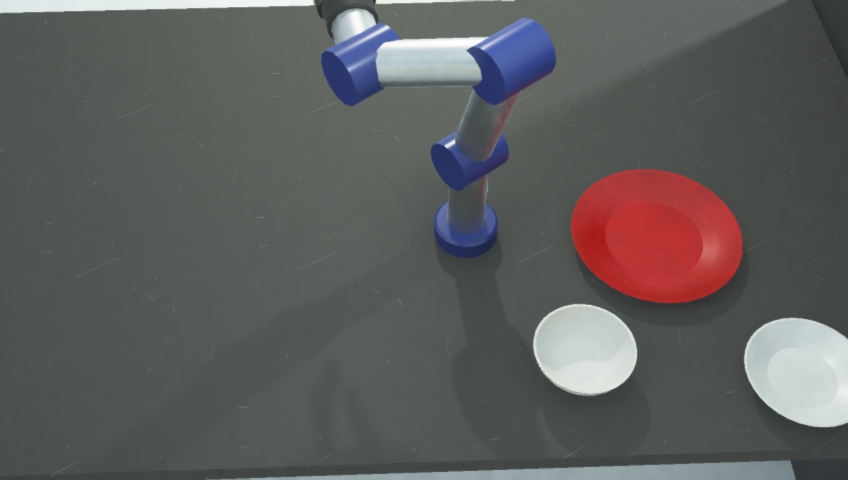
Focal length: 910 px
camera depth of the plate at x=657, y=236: 4.5 ft.
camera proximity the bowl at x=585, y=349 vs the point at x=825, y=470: The bowl at x=585, y=349.
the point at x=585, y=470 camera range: 6.2 ft.
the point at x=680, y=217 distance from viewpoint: 4.6 ft.
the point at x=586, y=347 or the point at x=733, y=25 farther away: The point at x=733, y=25.
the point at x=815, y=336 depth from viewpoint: 4.1 ft.
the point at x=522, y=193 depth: 4.7 ft.
